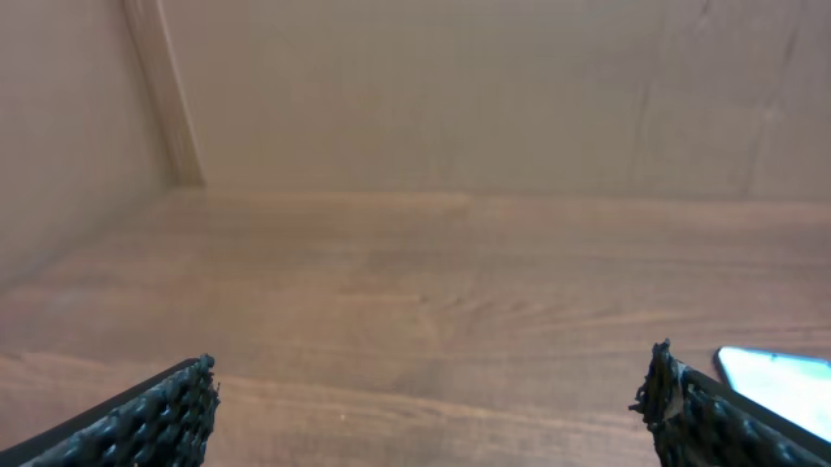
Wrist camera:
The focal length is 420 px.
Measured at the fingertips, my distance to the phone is 0.335 m.
